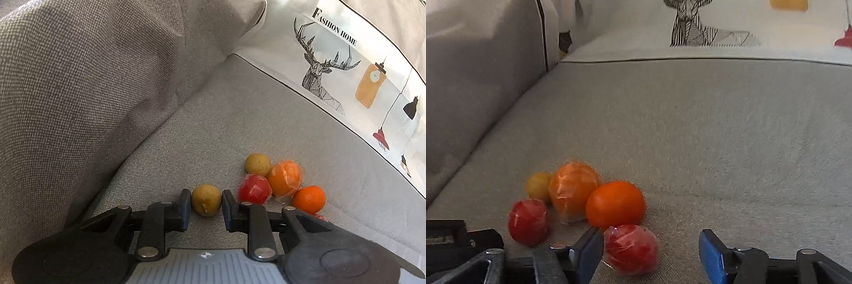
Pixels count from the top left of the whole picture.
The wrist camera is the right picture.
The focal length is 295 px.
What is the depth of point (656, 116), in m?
0.28
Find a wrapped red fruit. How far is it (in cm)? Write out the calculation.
Location: (630, 248)
Opposite edges: (632, 224), (632, 275)
Span in pixels = 275 − 224 = 51 px
Actual span ≈ 3.0 cm
Depth = focal length × actual span / span in pixels = 295 × 3.0 / 51 = 17.4 cm
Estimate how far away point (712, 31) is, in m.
0.38
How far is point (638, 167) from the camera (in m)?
0.24
